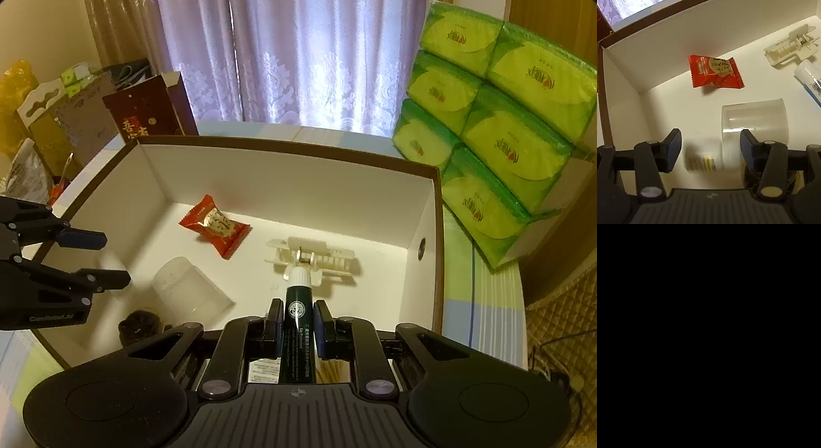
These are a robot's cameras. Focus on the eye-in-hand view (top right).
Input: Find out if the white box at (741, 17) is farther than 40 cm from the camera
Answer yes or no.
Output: No
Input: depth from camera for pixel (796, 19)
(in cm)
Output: 30.0 cm
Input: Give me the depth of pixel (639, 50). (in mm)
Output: 233 mm
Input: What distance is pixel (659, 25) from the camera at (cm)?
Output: 21.5 cm
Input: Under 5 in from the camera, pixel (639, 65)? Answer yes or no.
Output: No
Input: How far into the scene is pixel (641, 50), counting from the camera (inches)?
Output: 9.2 in
